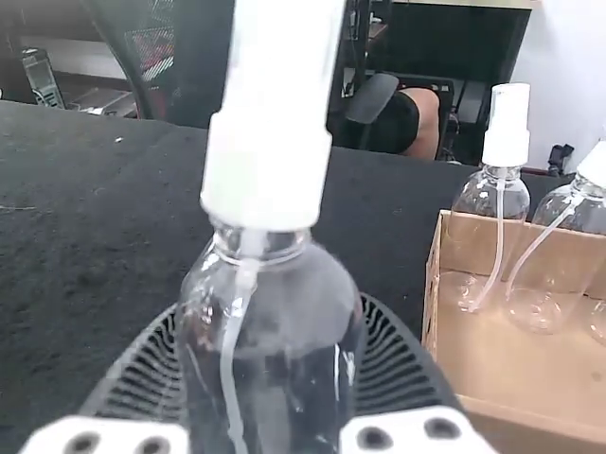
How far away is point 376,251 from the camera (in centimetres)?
31.6

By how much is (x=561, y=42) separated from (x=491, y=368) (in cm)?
153.9

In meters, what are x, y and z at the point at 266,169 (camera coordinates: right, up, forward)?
(-0.006, 0.010, 0.082)

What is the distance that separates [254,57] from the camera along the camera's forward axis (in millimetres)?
78

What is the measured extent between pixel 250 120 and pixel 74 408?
0.228 meters

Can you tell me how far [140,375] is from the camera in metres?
0.093

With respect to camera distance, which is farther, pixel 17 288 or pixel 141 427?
pixel 17 288

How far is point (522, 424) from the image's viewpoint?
171mm

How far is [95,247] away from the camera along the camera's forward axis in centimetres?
33.0

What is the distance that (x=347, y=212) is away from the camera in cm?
35.0

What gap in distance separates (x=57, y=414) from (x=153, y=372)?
0.604 ft

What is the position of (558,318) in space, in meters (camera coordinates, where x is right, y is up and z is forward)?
(0.160, -0.059, 0.265)

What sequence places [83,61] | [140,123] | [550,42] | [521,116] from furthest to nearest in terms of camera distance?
[83,61]
[550,42]
[140,123]
[521,116]

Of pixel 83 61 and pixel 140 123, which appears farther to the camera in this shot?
pixel 83 61

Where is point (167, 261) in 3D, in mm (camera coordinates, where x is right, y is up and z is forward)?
(-96, -29, 316)

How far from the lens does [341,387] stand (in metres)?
0.096

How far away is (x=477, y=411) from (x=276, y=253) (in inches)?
5.19

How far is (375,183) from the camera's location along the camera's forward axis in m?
0.379

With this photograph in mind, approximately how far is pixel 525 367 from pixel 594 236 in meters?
0.084

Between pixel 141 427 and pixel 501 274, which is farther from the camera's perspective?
pixel 501 274

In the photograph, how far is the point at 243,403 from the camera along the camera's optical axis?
9.3cm

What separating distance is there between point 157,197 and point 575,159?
1.545 meters

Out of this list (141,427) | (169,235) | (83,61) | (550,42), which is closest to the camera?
(141,427)
